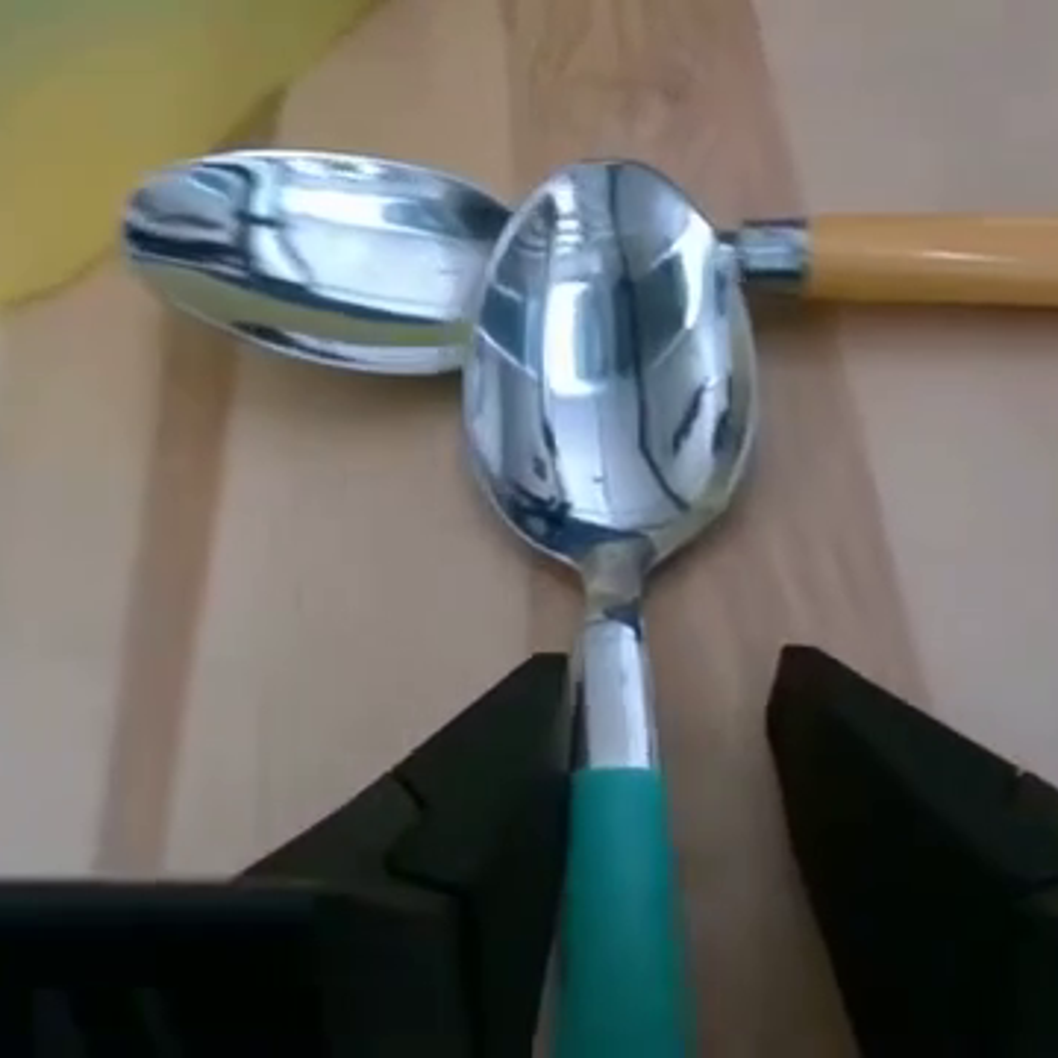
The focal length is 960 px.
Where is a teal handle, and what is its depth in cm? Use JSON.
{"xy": [621, 1015], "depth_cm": 8.5}
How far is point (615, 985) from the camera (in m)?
0.085
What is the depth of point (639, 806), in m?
0.091
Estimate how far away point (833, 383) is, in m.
0.121
